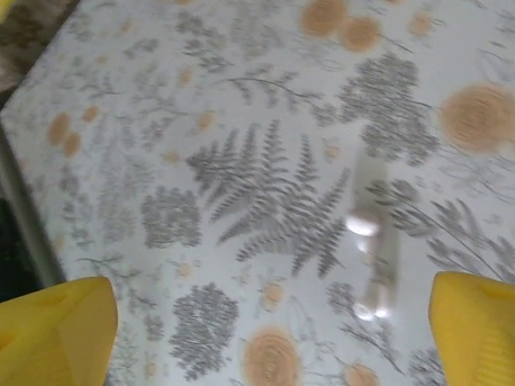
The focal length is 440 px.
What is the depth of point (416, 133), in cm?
27.2
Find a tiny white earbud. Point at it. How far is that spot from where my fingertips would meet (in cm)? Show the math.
Where the fingertips would meet: pixel (273, 296), depth: about 9.3 cm
Tiny white earbud: pixel (362, 222), depth: about 25.7 cm
Forward = object depth - fingertip depth = 25.7 - 9.3 = 16.4 cm
Right of the fingertips: about 5.4 cm
Down from the fingertips: about 1.9 cm
Distance = sqrt(forward^2 + right^2 + down^2) = sqrt(16.4^2 + 5.4^2 + 1.9^2) = 17.4 cm
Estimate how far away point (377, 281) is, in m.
0.246
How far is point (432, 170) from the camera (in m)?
0.259
